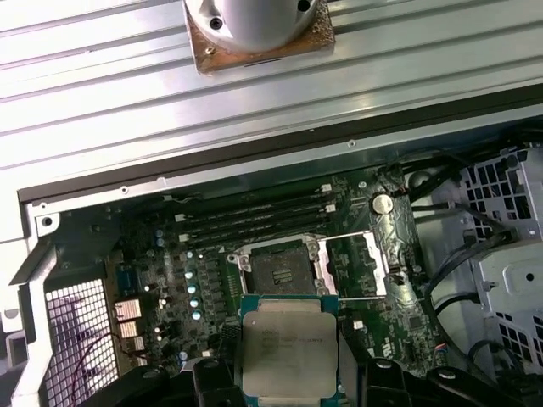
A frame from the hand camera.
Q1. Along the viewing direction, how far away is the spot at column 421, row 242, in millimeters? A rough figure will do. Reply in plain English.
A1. I'd say 354mm.

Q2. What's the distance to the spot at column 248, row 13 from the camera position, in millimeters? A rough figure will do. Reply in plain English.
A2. I'd say 313mm.

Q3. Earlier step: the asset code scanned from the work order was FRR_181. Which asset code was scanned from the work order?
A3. The scanned asset code was FRR_181.

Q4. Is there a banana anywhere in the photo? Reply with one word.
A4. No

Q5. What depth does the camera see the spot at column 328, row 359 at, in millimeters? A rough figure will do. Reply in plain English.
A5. The depth is 151mm.

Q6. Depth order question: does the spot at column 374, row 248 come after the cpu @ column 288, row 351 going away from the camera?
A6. Yes.

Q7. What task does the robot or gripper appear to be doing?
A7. It appears to be installing a CPU into a motherboard socket.

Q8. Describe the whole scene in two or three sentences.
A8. A black gripper holds a silver-topped CPU over a green motherboard inside an open metal computer case. The processor socket on the board is empty with its metal frame open, and black cables run along the right side. A round metal part on a copper-coloured square base rests on the ridged silver surface above the case.

